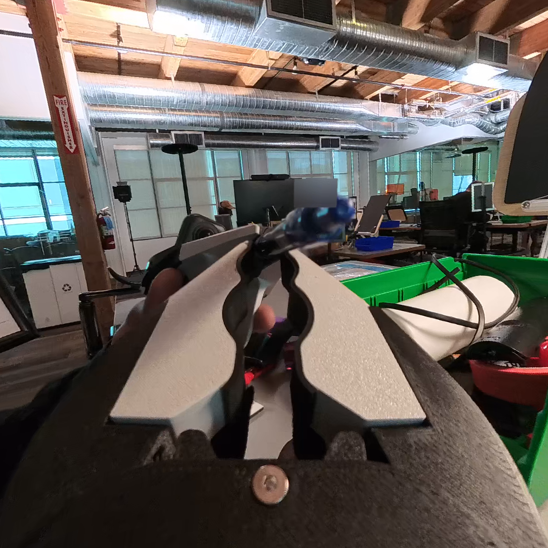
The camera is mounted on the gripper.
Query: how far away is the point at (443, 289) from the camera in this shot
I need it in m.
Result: 0.359 m
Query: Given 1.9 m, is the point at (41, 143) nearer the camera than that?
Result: No
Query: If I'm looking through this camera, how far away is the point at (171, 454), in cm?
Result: 6.2 cm
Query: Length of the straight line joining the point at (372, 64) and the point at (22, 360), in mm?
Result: 4514 mm
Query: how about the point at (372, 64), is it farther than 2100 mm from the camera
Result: Yes
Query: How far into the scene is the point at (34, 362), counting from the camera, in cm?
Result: 258.2 cm
